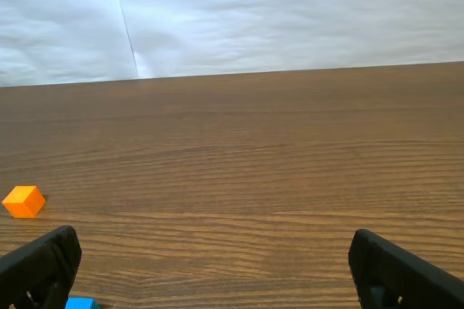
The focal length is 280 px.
What's the grasp width for the orange cube @ [23, 202]? Use cm.
Answer: 4.0
Report the depth value at the orange cube @ [23, 202]. Use cm.
Answer: 30.7
